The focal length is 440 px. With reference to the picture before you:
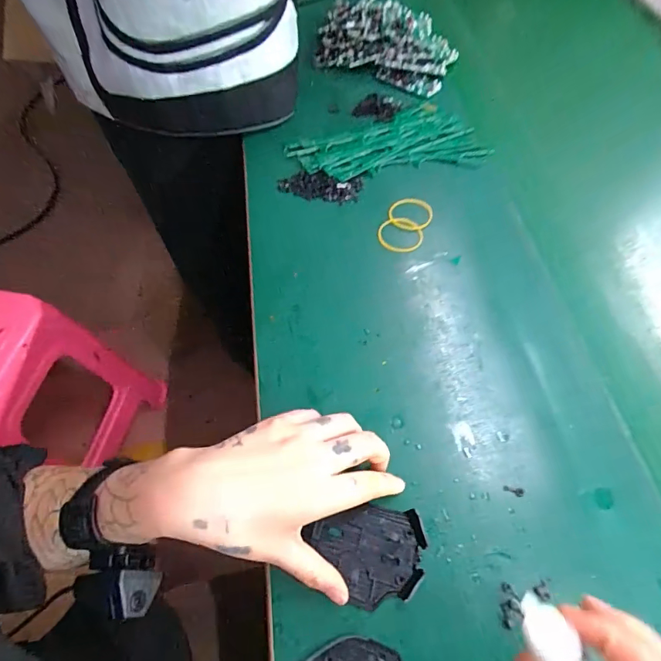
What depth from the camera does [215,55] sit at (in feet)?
1.635

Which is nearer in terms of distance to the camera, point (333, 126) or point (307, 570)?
point (307, 570)

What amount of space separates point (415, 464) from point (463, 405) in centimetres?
6.7

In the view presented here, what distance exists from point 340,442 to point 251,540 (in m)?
0.082

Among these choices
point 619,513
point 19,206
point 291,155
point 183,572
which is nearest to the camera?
point 619,513

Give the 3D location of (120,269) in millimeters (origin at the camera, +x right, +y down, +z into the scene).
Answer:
(-749, -218, 1552)

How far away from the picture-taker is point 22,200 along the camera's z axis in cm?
138.6

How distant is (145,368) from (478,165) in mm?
1068

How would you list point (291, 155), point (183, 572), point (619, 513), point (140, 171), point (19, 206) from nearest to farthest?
1. point (619, 513)
2. point (183, 572)
3. point (291, 155)
4. point (140, 171)
5. point (19, 206)

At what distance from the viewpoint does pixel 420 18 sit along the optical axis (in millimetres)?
664

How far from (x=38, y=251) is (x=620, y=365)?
169.0 cm

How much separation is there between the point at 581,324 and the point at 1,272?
1.751 metres

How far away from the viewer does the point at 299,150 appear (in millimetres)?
550

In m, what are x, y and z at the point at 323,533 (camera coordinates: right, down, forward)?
(-0.005, 0.150, 0.322)

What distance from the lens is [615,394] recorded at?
1.230 ft

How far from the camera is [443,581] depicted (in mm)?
307

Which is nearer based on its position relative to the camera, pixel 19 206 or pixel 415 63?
pixel 415 63

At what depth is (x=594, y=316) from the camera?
0.424m

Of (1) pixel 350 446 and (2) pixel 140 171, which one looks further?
(2) pixel 140 171

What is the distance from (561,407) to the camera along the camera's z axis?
0.364m

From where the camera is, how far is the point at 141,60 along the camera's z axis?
495 mm

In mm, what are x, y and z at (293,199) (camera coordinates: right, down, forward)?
(-43, -155, 515)

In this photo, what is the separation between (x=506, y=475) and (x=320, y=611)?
0.554 ft
